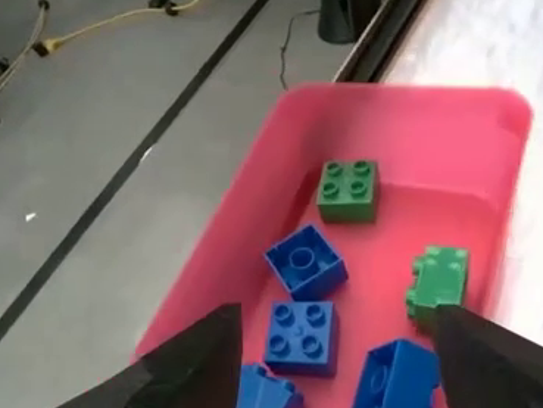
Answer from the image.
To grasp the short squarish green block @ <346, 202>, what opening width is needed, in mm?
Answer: My estimate is 33 mm.
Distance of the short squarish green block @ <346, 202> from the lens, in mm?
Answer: Maybe 269 mm.
